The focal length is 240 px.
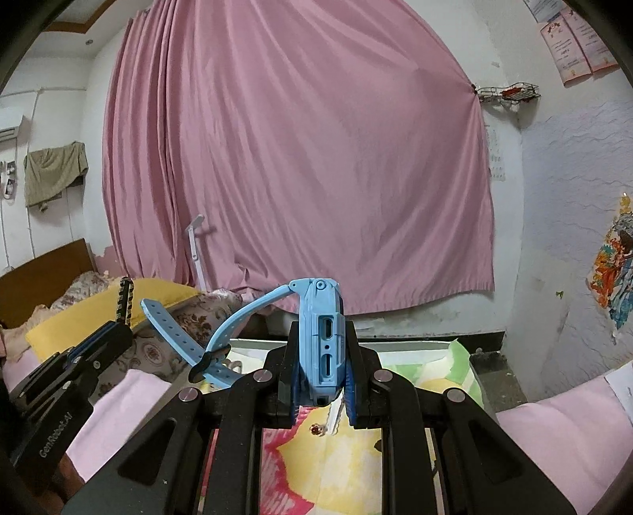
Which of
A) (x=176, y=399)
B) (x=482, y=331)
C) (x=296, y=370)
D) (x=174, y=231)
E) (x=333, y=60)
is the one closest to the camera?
(x=176, y=399)

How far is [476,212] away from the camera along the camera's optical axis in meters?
0.91

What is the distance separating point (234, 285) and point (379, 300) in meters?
0.75

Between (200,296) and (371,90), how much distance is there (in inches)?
43.39

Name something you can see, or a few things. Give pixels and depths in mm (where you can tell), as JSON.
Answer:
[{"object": "pink cloth", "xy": [562, 432]}, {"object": "light blue watch", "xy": [323, 341], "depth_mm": 85}]

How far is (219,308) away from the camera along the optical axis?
882 mm

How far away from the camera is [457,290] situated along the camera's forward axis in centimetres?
104.6

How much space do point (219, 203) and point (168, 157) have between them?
0.45m

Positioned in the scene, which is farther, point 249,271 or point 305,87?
point 249,271

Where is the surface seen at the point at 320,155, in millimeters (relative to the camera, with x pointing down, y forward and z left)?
(-494, 988, -9)

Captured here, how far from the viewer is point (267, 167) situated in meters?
1.06

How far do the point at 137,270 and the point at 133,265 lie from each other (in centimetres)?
5.9

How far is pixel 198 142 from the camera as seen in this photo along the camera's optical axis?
3.522ft

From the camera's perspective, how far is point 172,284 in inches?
30.39

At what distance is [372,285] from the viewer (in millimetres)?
1140

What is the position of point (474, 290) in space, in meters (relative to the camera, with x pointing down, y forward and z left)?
(0.111, 1.042, -0.787)

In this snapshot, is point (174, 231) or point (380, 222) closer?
point (380, 222)

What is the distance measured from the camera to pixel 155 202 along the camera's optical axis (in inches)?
47.37
